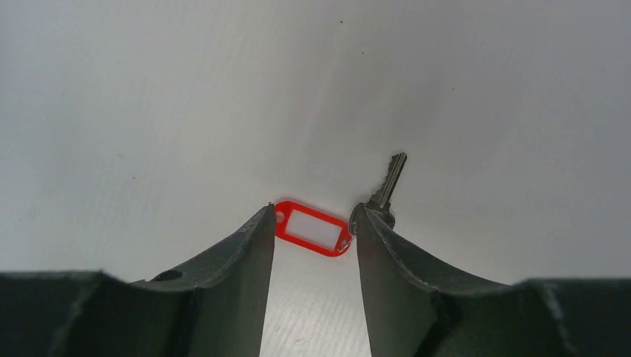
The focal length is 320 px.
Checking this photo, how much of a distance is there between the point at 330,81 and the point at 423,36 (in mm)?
55

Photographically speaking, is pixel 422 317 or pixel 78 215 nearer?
pixel 422 317

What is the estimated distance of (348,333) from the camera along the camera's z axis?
18.8 centimetres

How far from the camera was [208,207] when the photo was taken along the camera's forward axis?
19.1cm

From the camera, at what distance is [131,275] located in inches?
7.87

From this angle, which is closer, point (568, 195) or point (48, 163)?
point (568, 195)

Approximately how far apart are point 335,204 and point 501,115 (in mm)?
101

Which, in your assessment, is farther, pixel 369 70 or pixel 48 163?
pixel 48 163

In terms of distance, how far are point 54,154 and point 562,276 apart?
307mm

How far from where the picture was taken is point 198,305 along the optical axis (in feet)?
0.174

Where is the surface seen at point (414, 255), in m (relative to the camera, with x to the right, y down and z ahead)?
(0.028, 0.022, 0.092)

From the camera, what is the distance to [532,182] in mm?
171

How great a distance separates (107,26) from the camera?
18.9 centimetres

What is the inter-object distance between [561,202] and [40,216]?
311 mm

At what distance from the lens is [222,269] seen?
8.0 cm

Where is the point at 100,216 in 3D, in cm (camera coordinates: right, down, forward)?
(-13.7, 2.4, 19.9)

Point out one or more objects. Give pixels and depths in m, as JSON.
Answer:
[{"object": "red key tag", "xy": [312, 228], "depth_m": 0.185}, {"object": "silver key", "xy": [389, 185], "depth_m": 0.178}]

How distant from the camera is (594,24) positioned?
162 mm
